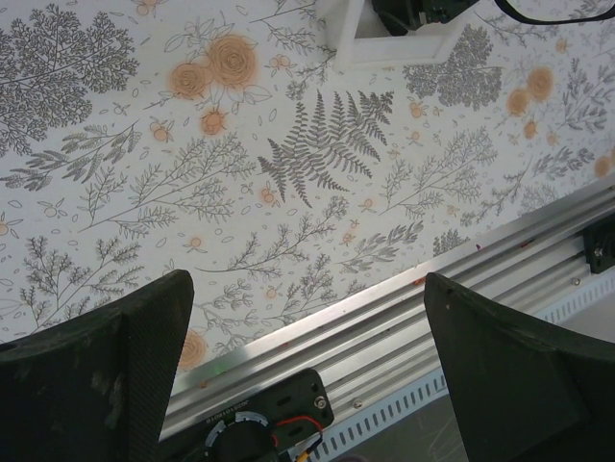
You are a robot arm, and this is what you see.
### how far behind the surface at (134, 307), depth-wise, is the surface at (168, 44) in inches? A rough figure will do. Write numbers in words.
eight inches

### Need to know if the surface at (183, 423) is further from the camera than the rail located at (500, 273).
nope

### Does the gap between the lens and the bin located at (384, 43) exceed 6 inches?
yep

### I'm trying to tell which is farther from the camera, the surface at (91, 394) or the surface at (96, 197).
the surface at (96, 197)

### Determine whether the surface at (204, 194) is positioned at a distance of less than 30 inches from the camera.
yep

